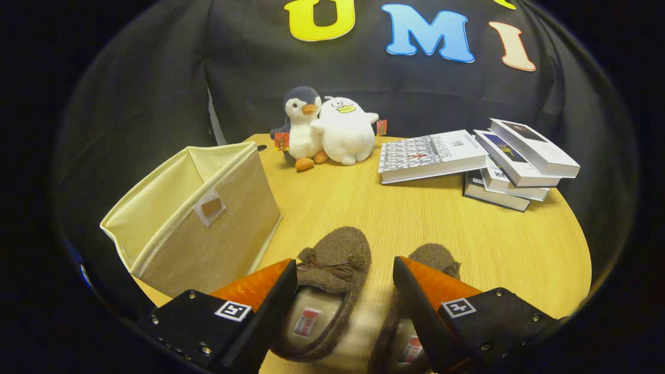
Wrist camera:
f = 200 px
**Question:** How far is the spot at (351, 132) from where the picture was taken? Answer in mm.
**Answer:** 478 millimeters

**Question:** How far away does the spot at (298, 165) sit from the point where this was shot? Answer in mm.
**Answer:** 520 millimeters

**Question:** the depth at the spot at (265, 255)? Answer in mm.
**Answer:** 320 millimeters

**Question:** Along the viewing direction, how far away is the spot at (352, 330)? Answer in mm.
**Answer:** 196 millimeters

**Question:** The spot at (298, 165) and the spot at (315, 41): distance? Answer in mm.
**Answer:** 607 millimeters

